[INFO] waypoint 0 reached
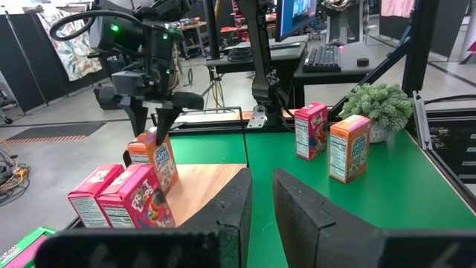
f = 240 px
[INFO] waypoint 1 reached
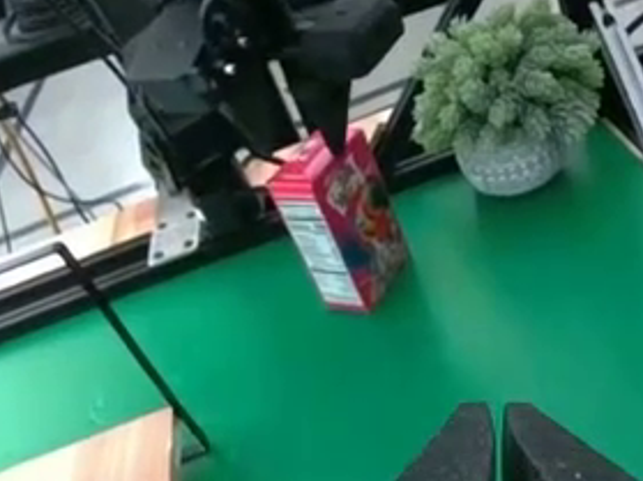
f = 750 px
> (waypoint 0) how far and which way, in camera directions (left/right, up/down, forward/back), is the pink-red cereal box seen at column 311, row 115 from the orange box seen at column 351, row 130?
4.8 cm left; 3.7 cm up; 9.5 cm forward.
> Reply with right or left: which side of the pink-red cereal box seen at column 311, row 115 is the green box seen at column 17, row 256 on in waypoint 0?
Left.
